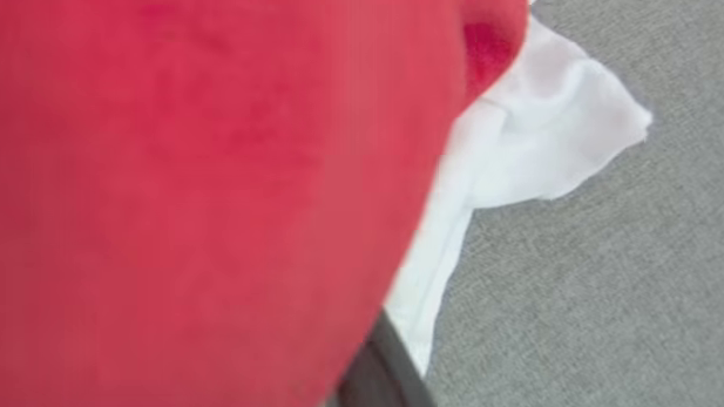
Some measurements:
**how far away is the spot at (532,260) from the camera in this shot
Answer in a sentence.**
The z-distance from the camera to the spot at (532,260) is 144 mm.

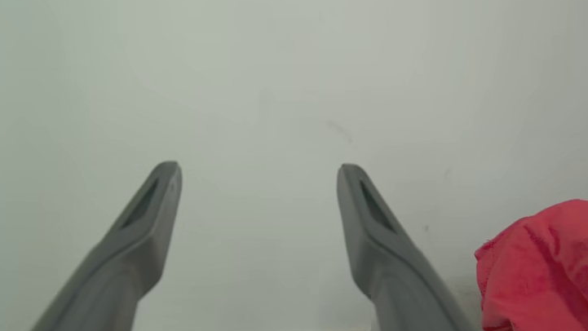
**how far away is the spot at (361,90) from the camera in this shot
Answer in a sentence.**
The z-distance from the camera to the spot at (361,90) is 572 mm.

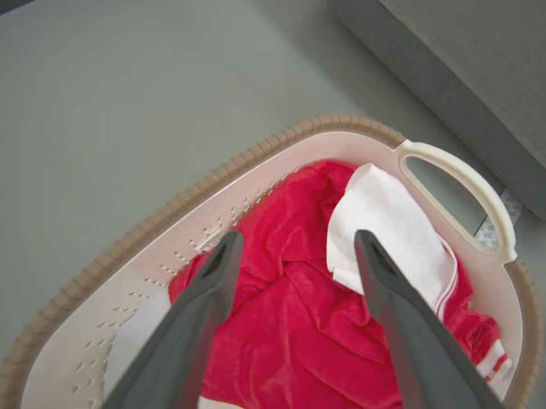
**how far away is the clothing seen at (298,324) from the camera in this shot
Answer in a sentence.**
The z-distance from the camera to the clothing seen at (298,324) is 193 mm.

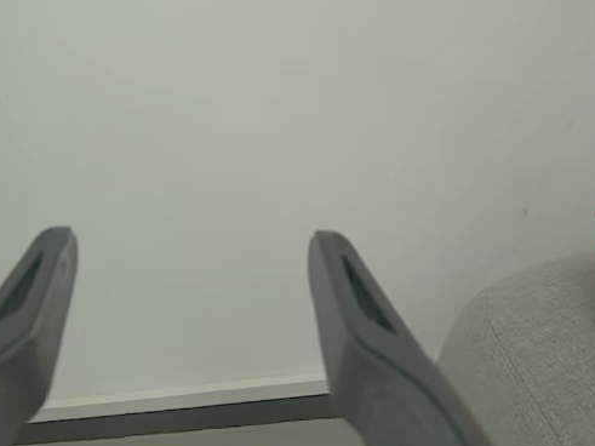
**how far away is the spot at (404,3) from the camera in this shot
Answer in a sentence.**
The z-distance from the camera to the spot at (404,3) is 581 mm.

